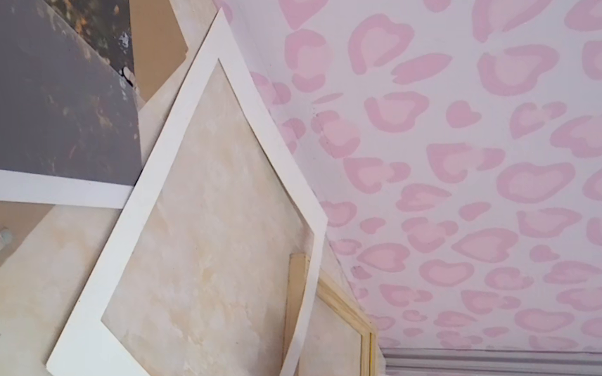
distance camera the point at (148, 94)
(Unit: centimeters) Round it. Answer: 38
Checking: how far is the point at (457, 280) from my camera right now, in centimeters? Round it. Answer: 86
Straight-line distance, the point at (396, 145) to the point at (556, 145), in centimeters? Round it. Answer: 16
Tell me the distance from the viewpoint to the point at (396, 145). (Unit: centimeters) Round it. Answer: 69
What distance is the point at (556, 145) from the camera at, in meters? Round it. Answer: 0.67
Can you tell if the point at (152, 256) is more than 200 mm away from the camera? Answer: Yes.
